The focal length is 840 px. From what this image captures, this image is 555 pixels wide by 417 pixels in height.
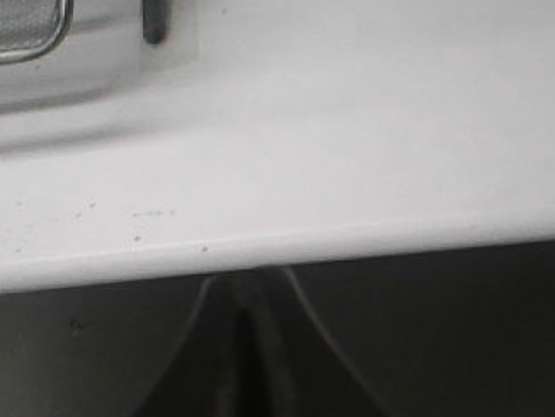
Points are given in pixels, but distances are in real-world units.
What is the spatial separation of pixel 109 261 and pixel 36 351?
0.896m

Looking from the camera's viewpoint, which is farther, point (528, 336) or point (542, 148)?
point (528, 336)

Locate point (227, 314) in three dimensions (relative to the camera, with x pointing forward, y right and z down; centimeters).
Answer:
(10.0, -0.6, 1.2)

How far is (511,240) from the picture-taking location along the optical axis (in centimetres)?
34.7

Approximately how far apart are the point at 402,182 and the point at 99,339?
902mm

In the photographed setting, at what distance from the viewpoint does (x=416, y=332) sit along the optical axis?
107.5 centimetres

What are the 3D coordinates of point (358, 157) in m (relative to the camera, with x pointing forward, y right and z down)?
(0.363, 0.035, -0.022)

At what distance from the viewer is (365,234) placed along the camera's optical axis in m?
0.353

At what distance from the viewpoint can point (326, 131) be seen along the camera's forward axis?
37.0cm

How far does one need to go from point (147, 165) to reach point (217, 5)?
0.088 m

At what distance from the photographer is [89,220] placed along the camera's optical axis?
38.2cm

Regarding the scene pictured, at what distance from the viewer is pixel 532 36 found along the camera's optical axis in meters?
0.364

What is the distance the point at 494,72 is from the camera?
0.362 metres

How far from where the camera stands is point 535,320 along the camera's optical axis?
1050mm

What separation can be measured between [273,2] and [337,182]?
10.0 centimetres

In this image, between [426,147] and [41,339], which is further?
[41,339]

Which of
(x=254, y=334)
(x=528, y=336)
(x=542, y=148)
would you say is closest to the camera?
(x=254, y=334)

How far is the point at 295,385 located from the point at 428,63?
304mm

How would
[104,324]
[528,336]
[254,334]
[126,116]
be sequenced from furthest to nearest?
1. [104,324]
2. [528,336]
3. [126,116]
4. [254,334]

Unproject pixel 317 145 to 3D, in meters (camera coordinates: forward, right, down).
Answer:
(0.369, 0.018, -0.028)

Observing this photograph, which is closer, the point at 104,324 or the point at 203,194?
the point at 203,194

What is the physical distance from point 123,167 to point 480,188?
6.29 inches

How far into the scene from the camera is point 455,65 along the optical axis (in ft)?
1.204
